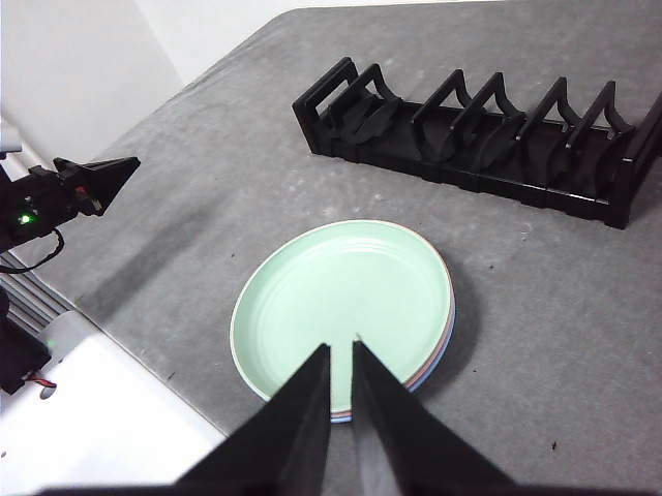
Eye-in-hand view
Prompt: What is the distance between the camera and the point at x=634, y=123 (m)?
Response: Roughly 0.499 meters

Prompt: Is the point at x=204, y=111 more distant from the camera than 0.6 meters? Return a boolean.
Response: True

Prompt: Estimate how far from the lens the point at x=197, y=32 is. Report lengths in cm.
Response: Roughly 140.7 centimeters

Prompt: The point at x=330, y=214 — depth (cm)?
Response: Roughly 55.9 centimeters

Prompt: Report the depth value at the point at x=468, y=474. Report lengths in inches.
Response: Roughly 2.7 inches

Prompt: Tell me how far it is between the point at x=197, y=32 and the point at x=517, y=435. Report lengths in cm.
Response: Roughly 143.7 centimeters

